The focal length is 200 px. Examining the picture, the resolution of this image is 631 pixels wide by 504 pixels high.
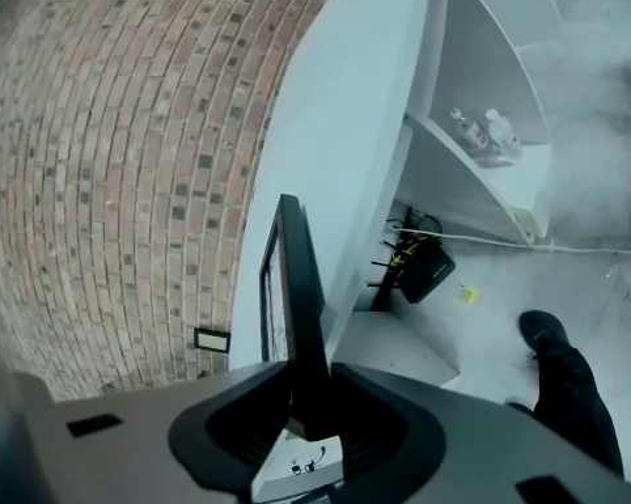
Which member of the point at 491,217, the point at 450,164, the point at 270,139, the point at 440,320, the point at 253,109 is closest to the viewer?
the point at 450,164

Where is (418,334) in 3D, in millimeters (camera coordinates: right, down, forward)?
(455, 358, 773)

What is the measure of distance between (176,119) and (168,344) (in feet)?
2.788

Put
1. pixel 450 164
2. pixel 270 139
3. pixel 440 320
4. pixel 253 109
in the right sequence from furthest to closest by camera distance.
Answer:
pixel 440 320 > pixel 253 109 > pixel 270 139 > pixel 450 164

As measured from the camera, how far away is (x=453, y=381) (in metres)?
0.546

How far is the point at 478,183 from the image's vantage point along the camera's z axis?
234mm

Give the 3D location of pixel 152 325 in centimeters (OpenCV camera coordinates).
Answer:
(-65.5, 28.2, 63.0)

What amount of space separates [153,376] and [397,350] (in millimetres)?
1097

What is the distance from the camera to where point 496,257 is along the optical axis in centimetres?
55.1

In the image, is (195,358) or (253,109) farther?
(195,358)

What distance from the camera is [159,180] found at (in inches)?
20.54

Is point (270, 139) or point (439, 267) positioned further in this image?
point (439, 267)

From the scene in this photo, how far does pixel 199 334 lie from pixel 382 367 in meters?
0.699

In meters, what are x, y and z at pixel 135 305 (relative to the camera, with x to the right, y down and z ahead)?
(-0.689, 0.191, 0.585)

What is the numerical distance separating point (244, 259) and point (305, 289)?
515 mm

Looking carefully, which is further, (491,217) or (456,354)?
(456,354)

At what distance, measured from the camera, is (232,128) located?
0.563 metres

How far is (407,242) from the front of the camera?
2.649ft

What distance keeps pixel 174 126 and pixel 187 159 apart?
0.383 ft

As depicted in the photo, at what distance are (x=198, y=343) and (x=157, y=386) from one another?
0.401 metres

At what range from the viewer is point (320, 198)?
164 millimetres

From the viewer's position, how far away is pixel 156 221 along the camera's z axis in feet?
1.814

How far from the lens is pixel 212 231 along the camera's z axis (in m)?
0.636
